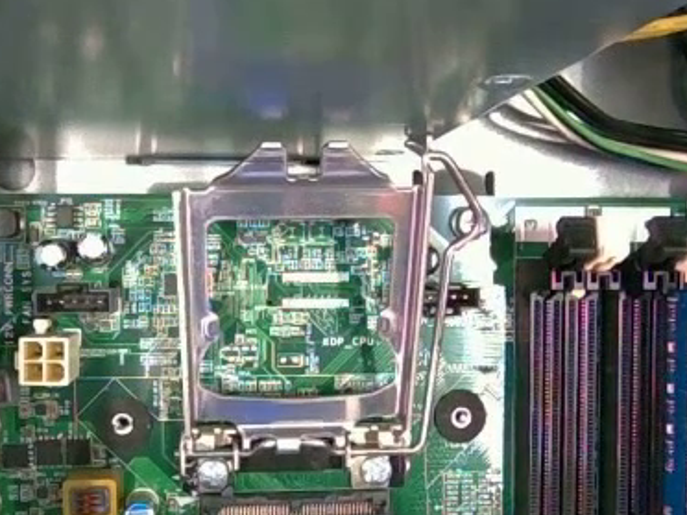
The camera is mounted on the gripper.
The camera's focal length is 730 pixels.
depth reading for the socket seen at (335,510) ... 15.8 centimetres
real distance the spot at (575,102) to the socket seen at (335,510) ... 10.2 centimetres
viewer distance to the spot at (322,52) ... 8.4 centimetres
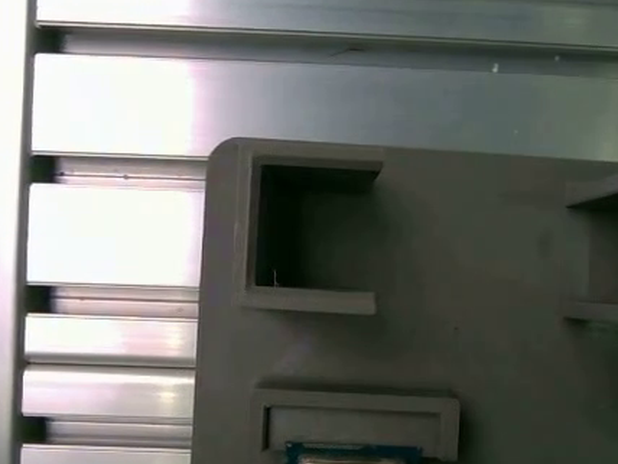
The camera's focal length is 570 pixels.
depth reading for the grey holder tray seen at (555,421) ... 16.5 centimetres
real distance the spot at (116,39) to the grey holder tray seen at (555,421) ... 17.8 centimetres
viewer distance to the spot at (116,39) ... 18.3 centimetres
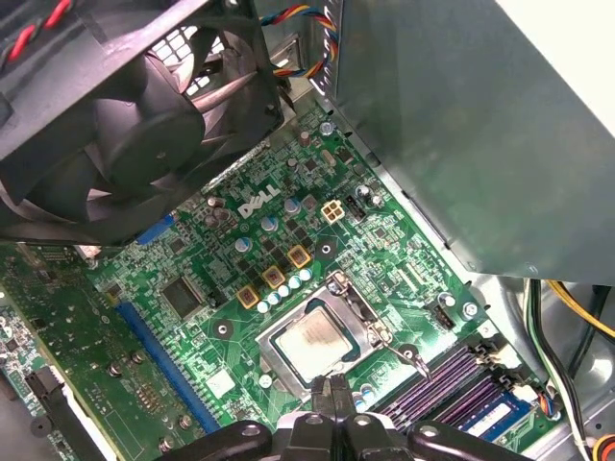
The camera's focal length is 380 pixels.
depth reading for the black fan seen at (126,126) ... 10.9 centimetres
real distance the socket seen at (319,338) to the green motherboard seen at (241,279) ... 5.6 centimetres
viewer distance to the socket seen at (319,338) ... 21.2 centimetres
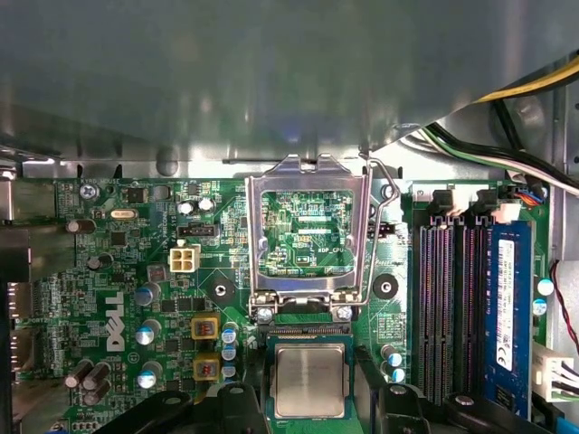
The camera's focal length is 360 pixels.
depth reading for the open socket seen at (308,333) ... 15.5 centimetres
real distance the spot at (13,187) to the spot at (74,129) ... 5.1 centimetres
viewer distance to the spot at (13,187) ... 12.7 centimetres
